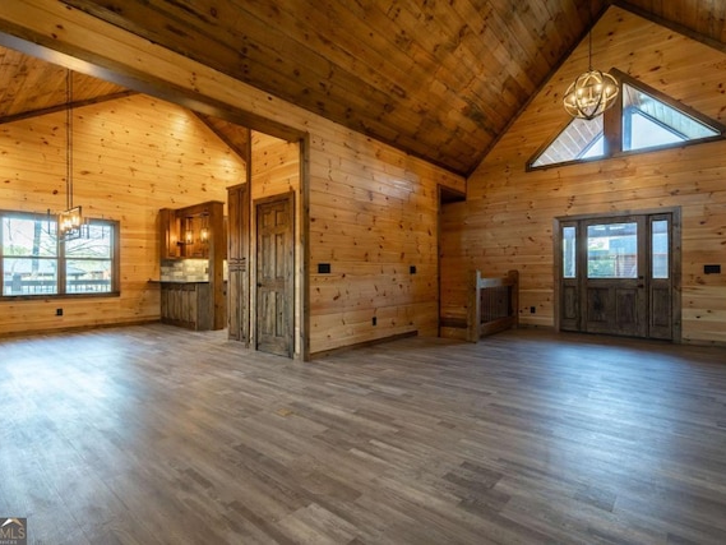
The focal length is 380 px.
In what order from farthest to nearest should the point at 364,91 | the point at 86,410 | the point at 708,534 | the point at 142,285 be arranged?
1. the point at 142,285
2. the point at 364,91
3. the point at 86,410
4. the point at 708,534

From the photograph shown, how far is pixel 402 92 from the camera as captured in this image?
17.3ft

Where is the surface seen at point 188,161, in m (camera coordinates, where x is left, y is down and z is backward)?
(4.15, -2.63, -8.80)

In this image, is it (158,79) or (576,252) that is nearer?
(158,79)

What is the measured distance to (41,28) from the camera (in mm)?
2647

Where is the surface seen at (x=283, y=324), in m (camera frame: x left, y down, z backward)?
(1.06, 0.69, -4.97)

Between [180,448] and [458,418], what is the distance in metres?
1.93

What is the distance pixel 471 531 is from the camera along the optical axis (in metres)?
1.59

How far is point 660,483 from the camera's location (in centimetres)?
197

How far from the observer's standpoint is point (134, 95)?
7.82 meters

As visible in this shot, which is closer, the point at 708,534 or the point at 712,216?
the point at 708,534

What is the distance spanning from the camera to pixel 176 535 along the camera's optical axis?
1.53 metres

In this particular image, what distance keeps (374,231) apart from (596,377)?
336cm

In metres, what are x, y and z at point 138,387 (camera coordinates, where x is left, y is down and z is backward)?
(2.16, 1.10, -3.55)

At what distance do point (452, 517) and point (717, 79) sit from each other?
720 centimetres

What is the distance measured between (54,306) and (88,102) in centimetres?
400

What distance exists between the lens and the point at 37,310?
6719mm

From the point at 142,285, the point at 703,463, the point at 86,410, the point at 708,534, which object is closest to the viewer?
the point at 708,534

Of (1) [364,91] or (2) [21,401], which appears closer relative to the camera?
(2) [21,401]

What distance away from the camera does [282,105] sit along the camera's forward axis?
444cm

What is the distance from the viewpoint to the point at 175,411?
294 cm

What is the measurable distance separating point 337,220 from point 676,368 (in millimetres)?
4391

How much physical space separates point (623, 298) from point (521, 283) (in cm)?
161
